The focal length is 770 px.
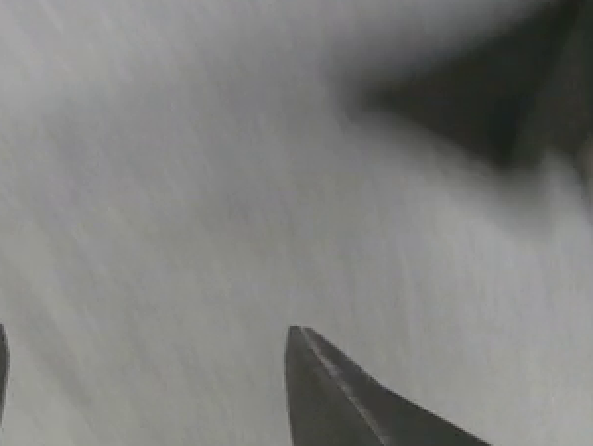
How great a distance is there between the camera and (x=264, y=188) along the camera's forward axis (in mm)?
328

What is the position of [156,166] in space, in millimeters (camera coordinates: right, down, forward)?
(-55, -22, 301)

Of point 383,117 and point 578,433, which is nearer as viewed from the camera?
point 383,117

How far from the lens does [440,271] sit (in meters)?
0.380

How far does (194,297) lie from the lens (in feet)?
1.019

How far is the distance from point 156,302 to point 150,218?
34mm

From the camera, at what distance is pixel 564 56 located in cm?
21.4

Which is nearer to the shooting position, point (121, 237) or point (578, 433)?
point (121, 237)

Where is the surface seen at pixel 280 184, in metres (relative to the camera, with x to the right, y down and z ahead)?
(-0.008, -0.016, 0.332)

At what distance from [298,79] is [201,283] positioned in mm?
97

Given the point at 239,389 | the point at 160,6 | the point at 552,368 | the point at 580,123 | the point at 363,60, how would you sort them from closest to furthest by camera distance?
1. the point at 580,123
2. the point at 160,6
3. the point at 239,389
4. the point at 363,60
5. the point at 552,368

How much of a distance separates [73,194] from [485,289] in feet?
0.699

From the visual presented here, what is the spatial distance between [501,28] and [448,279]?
176 mm

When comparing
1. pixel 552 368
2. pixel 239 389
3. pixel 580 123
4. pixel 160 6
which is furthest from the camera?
pixel 552 368

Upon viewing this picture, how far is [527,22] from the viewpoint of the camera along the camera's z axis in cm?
22.2

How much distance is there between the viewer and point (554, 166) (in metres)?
0.216

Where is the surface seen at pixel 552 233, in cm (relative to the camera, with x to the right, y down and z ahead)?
(13.0, 0.6, 42.0)

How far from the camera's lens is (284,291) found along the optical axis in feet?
1.095

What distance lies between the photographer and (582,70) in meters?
0.211

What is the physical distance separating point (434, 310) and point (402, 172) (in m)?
0.068

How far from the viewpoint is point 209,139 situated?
314 millimetres

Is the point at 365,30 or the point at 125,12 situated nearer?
the point at 125,12

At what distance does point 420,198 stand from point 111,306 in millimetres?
158
